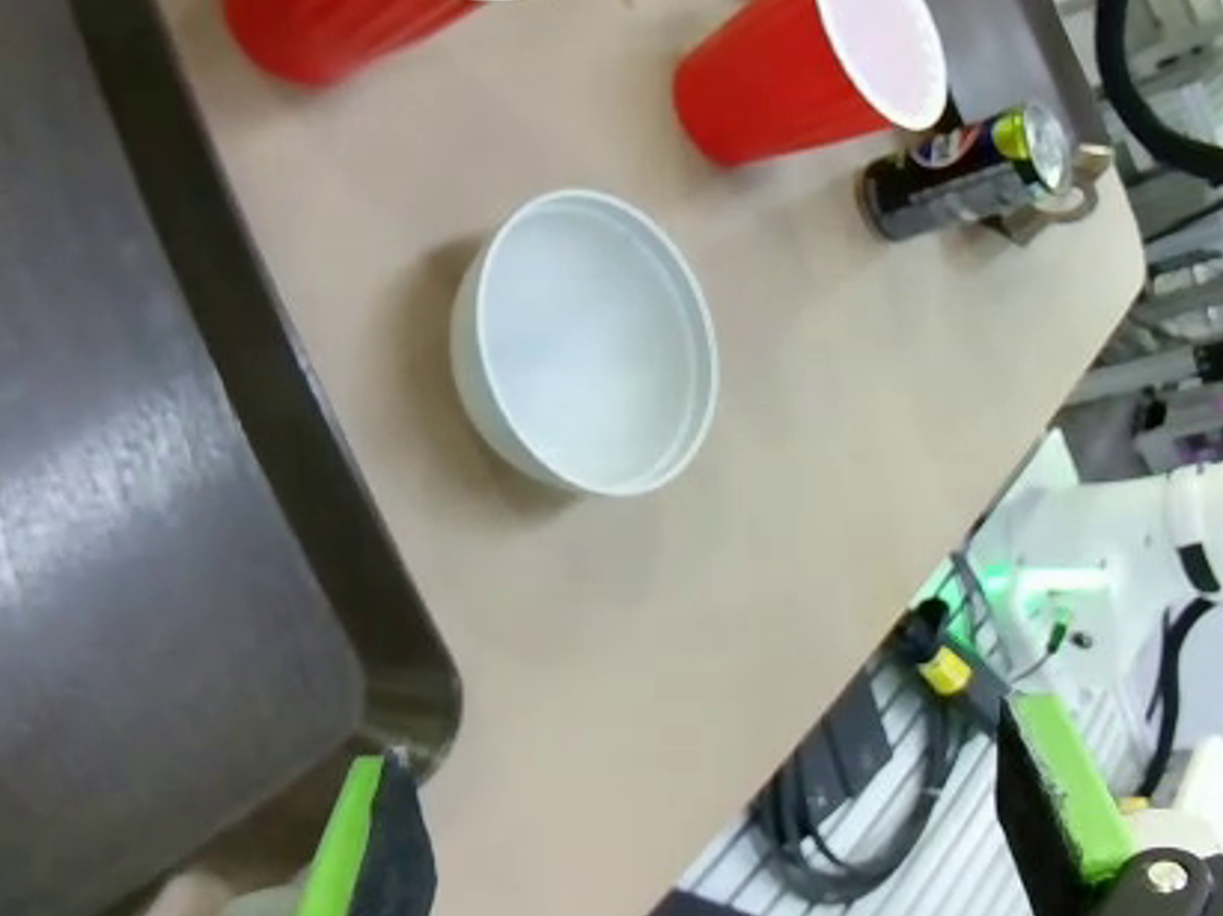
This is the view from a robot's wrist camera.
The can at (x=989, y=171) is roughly 5 cm across.
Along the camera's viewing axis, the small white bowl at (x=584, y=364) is 43 cm out.
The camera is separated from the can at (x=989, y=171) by 55 cm.
